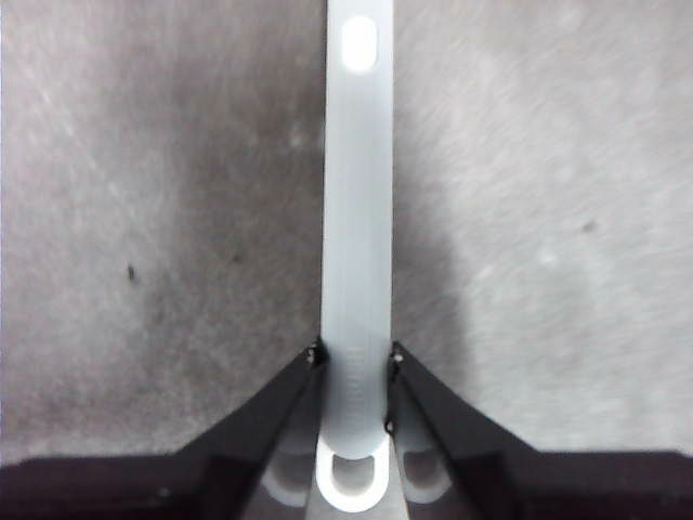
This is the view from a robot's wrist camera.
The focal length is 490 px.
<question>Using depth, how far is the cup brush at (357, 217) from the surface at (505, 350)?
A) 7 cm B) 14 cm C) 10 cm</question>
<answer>A</answer>
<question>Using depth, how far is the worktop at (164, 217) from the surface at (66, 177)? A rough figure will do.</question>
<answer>3 cm.</answer>
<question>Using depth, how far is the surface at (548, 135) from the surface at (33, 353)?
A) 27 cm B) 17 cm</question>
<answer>B</answer>
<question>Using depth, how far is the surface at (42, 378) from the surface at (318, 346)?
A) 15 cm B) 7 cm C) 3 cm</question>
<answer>B</answer>
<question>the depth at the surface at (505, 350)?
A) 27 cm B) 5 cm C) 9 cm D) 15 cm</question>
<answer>D</answer>
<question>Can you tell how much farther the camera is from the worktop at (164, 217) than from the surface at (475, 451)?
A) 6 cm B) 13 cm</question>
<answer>A</answer>
